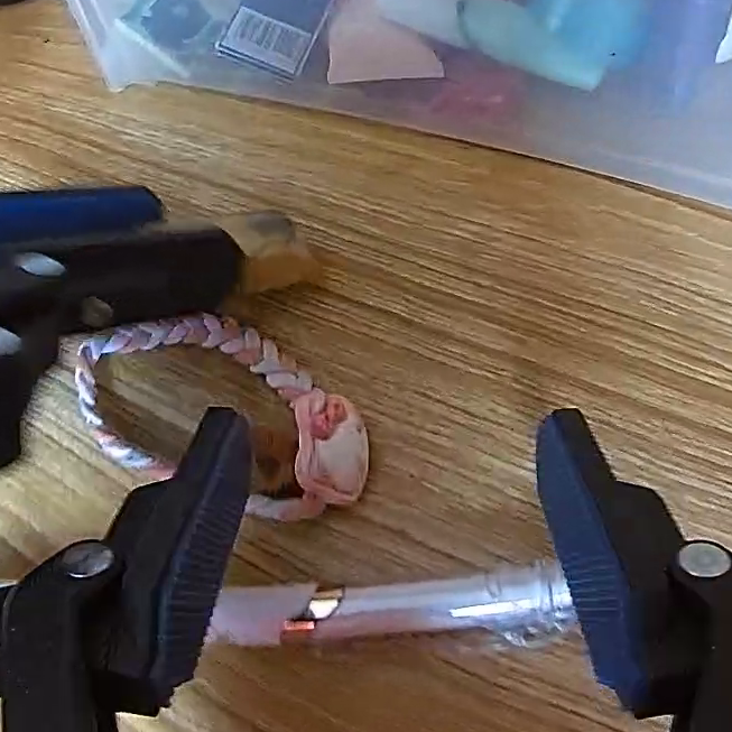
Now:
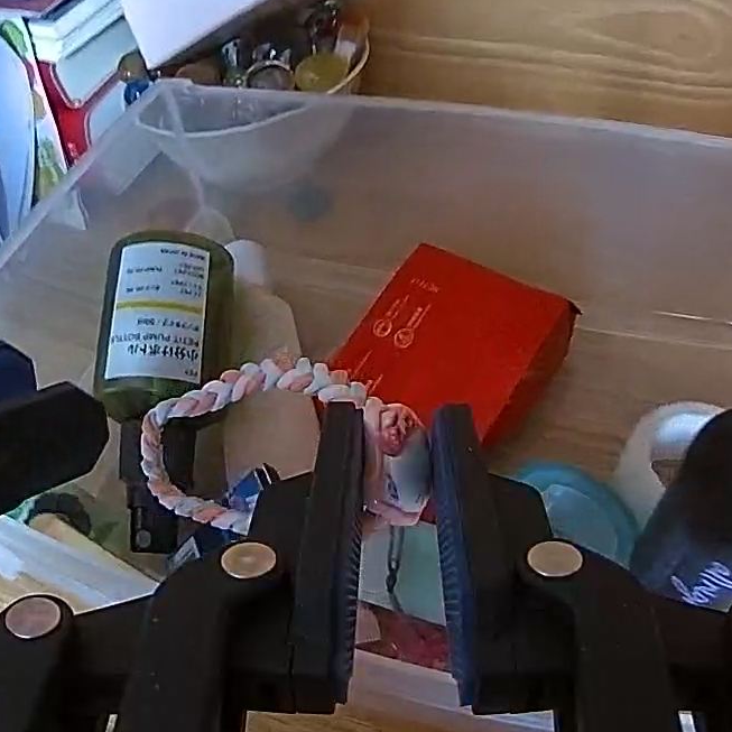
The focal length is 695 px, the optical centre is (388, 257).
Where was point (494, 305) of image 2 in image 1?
out of view
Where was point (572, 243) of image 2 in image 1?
out of view
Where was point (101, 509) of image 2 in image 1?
[212, 12]
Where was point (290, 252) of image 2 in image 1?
out of view
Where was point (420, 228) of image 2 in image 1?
out of view
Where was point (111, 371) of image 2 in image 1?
out of view
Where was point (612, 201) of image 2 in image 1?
out of view
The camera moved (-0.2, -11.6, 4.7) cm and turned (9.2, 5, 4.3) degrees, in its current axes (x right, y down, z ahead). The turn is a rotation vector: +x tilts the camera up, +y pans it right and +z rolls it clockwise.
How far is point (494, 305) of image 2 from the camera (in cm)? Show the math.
Match in image 1: out of view, so can't triangulate
Estimated depth ≈ 20.4 cm
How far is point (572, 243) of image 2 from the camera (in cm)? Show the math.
Match in image 1: out of view, so can't triangulate
Estimated depth ≈ 22.4 cm
